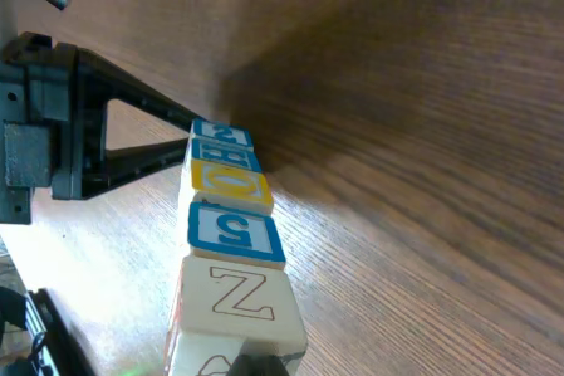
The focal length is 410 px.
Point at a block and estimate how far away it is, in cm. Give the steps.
Pixel: (235, 307)
Opposite edges: (170, 332), (302, 354)
Size in the image = √((302 - 170)² + (354 - 332)²) = 134 px
Actual size ≈ 3.2 cm
Depth = focal length × actual size / size in the image = 410 × 3.2 / 134 = 9.8 cm
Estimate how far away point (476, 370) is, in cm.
14.3
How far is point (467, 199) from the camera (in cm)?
14.1
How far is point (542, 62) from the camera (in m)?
0.122
